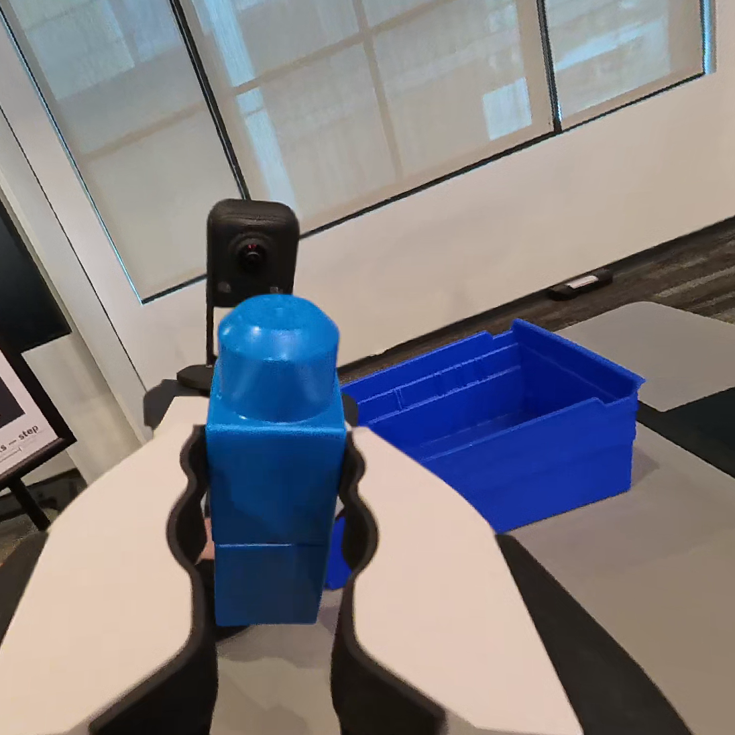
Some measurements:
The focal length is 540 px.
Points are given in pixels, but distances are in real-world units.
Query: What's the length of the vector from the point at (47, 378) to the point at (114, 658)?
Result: About 294.2 centimeters.
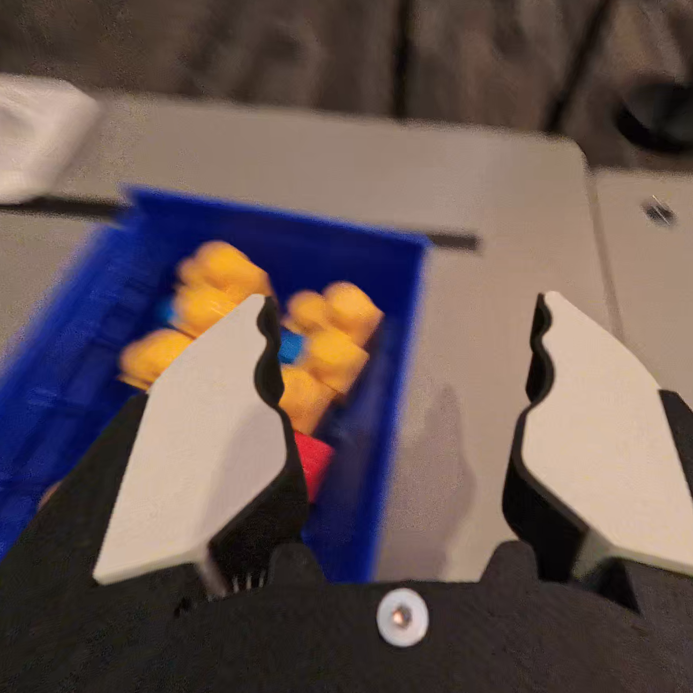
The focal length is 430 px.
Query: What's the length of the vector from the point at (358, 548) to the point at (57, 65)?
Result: About 216.5 centimeters.
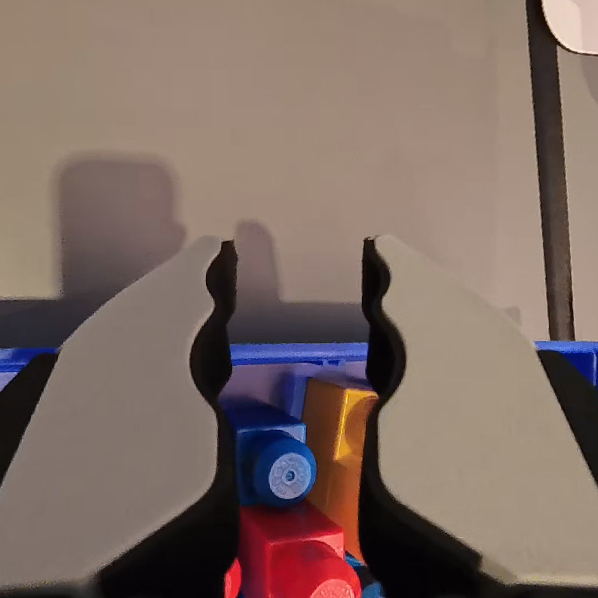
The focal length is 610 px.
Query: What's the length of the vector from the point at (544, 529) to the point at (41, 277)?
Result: About 23.6 centimeters.
